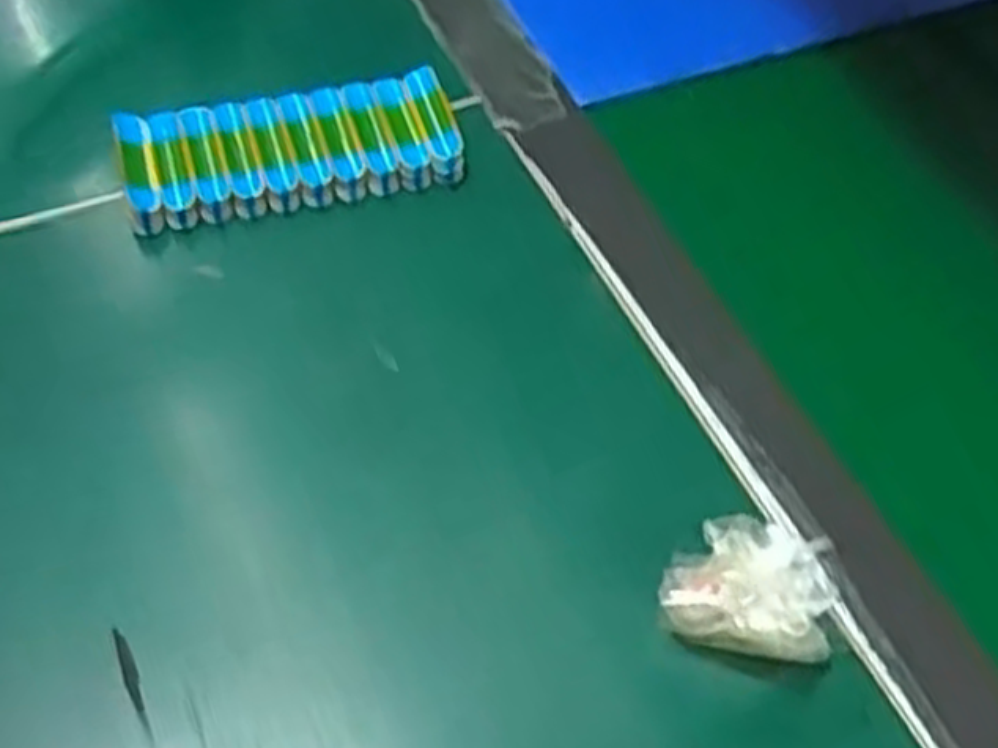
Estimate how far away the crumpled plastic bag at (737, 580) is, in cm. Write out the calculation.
Edge pixels: (657, 593), (837, 593)
True size ≈ 6.5 cm
Size in pixels = 837 - 657 = 180 px
Focal length ≈ 1200 px
Depth = focal length × true size / size in pixels = 1200 × 6.5 / 180 = 43.3 cm
